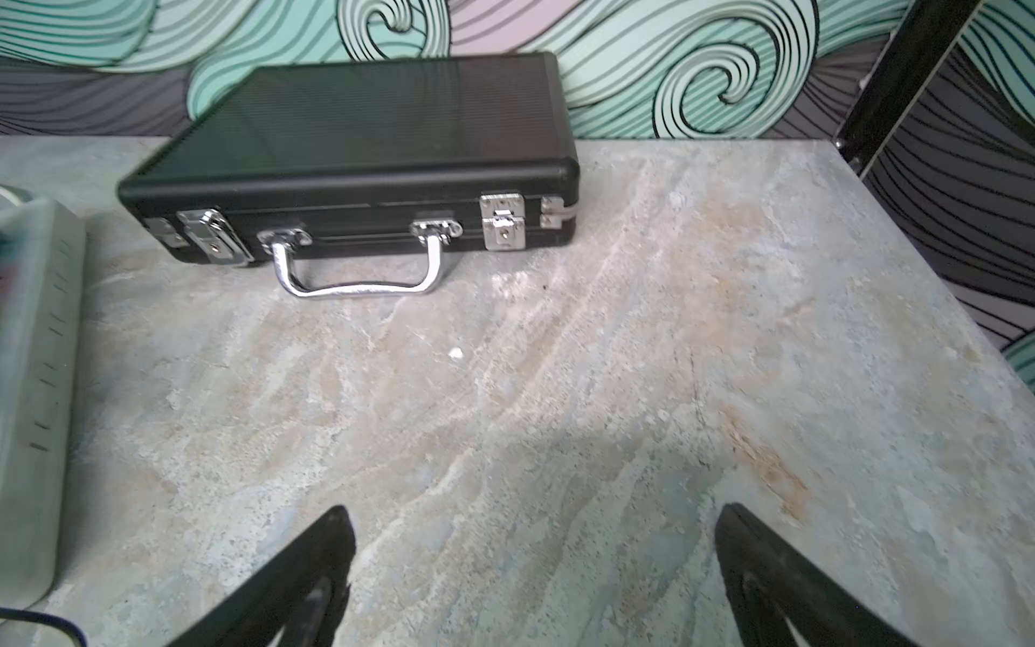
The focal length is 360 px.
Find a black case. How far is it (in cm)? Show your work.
Location: (343, 151)
Endpoints: (133, 172), (574, 147)
Size in pixels = √((574 − 133)² + (172 − 147)²) = 442 px
True size ≈ 28.8 cm
Distance = focal length × true size ÷ size in pixels = 360 × 28.8 ÷ 442 = 23.5 cm
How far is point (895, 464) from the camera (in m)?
0.181
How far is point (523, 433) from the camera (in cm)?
19.4
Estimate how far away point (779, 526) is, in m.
0.166
